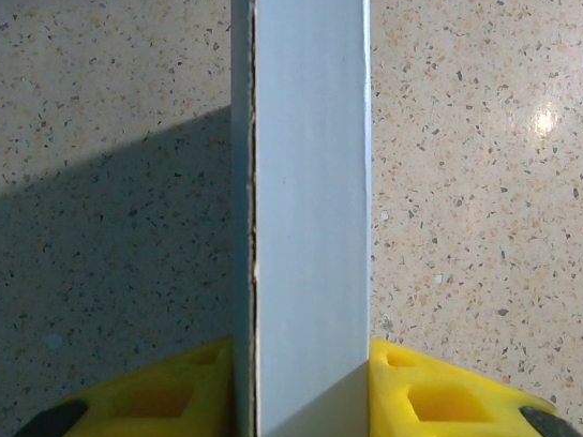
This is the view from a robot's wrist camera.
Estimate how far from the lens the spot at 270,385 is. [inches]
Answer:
2.7 in.
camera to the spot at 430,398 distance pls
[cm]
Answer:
7.0 cm.
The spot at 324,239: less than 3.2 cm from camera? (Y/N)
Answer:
N.
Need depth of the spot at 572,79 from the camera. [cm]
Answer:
21.9 cm.
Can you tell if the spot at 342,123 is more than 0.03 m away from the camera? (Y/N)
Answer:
Y.
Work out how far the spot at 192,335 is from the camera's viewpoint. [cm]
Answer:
20.6 cm.
